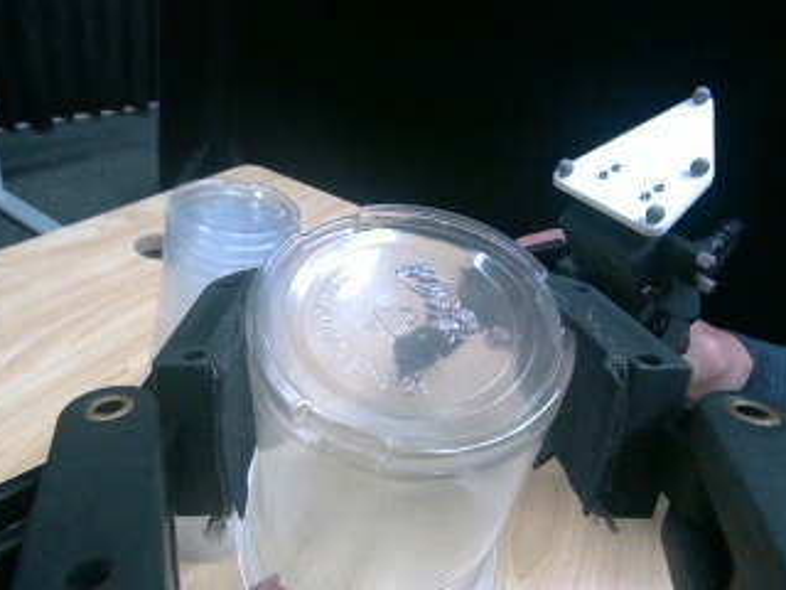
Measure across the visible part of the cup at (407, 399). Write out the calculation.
Real size ≈ 4.6 cm
Edge pixels: (254, 394), (558, 405)
Size in the image = √((558 - 254)² + (405 - 394)²) = 304 px
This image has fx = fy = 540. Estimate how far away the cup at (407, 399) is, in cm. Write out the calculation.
Distance from the camera = focal length · real size / size in the image = 540 · 4.6 / 304 = 8.2 cm
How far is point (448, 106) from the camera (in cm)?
107.8
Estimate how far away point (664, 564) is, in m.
0.321
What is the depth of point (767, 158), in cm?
78.2
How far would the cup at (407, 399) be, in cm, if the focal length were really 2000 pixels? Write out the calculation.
Distance from the camera = focal length · real size / size in the image = 2000 · 4.6 / 304 = 30.3 cm
